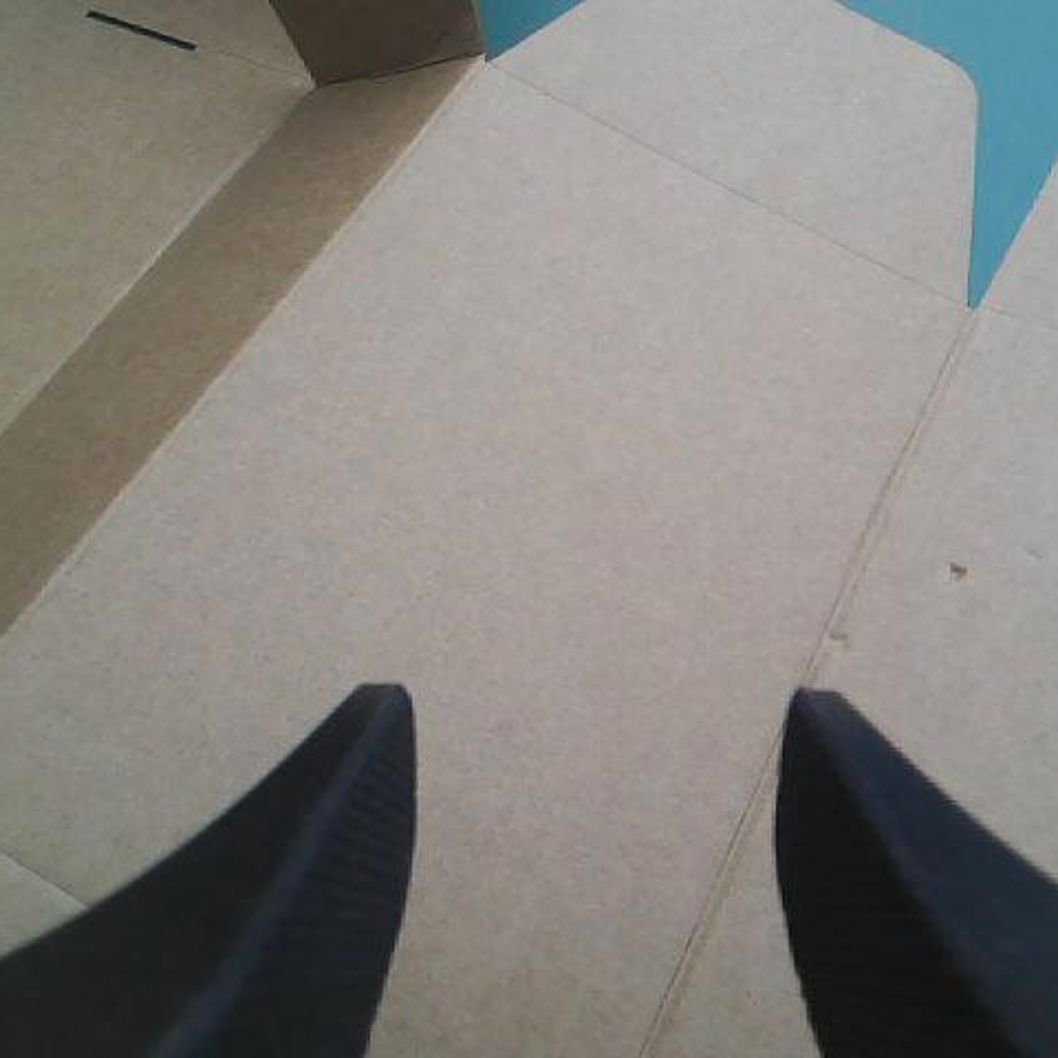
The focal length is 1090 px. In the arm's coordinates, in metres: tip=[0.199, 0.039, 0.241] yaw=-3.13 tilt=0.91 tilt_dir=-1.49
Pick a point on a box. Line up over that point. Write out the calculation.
Box: pixel (543, 441)
Spot straight below the gripper: (641, 967)
Gap right in the image ≈ -0.027 m
Gap up in the image ≈ 0.146 m
Image right, in the arm's axes = (cos(yaw), sin(yaw)) = (cos(-3.13), sin(-3.13)) = (-1.000, -0.012)
Image up, in the arm's axes = (-sin(yaw), cos(yaw)) = (0.012, -1.000)
Move = gap right · image right + gap up · image up = -0.027 · (-1.000, -0.012) + 0.146 · (0.012, -1.000) = (0.029, -0.146) m
Target = tip + move = (0.199, 0.039) + (0.029, -0.146) = (0.228, -0.107) m
Distance to move = √(0.029² + (-0.146)²) = 0.149 m
Lined up already (within 0.02 m)? 0.149 ≥ 0.02, so no
